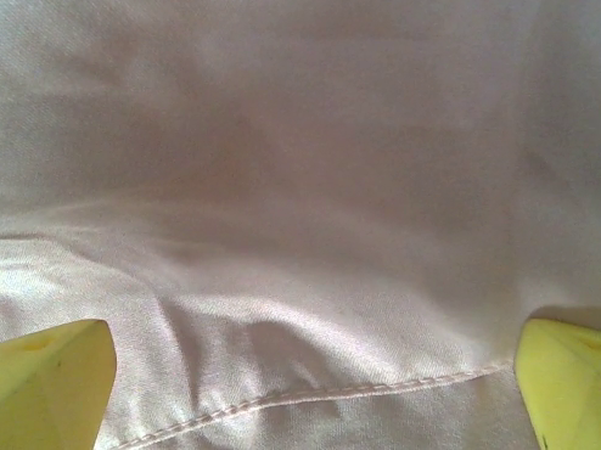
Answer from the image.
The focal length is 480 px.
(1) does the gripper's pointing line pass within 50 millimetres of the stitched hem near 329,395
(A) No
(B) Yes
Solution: B
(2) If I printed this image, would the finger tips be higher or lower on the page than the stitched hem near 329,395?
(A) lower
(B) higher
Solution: B
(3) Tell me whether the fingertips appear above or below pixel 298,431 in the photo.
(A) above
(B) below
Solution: A
